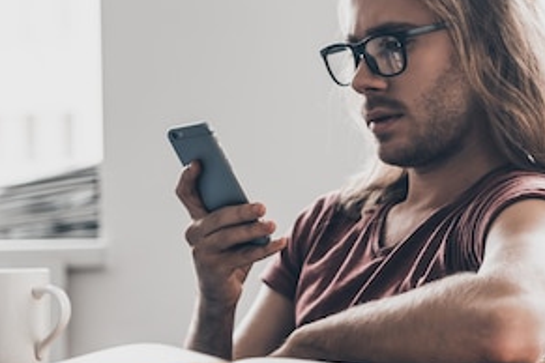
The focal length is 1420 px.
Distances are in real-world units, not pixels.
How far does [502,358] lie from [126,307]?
1.25 meters

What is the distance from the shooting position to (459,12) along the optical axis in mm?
1682

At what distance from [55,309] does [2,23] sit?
0.80 metres

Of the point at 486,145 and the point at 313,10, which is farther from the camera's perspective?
the point at 313,10

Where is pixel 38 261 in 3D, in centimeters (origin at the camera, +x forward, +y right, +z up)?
(232, -38, -13)

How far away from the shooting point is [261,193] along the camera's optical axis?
2.26 m

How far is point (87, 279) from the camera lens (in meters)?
2.32

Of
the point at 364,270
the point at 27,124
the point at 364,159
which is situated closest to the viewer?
the point at 364,270

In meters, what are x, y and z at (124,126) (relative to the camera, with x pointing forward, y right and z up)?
(2.31, -0.24, 0.09)

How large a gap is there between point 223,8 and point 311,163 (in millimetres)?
290

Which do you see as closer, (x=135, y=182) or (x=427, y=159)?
(x=427, y=159)

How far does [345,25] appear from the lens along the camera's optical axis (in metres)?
1.85

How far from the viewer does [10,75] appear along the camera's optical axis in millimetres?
2859

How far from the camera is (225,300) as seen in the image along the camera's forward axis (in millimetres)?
1684

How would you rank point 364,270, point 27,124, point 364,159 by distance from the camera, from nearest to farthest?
point 364,270
point 364,159
point 27,124

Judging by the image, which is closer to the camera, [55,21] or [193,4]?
[193,4]

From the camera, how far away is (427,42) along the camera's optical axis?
5.50 feet

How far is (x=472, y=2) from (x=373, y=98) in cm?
17

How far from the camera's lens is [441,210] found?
1612 millimetres

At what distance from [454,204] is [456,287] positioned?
412mm

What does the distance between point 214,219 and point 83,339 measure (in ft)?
2.77

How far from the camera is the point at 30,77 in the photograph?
112 inches

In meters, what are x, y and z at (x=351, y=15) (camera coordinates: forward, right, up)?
(1.74, 0.10, 0.20)
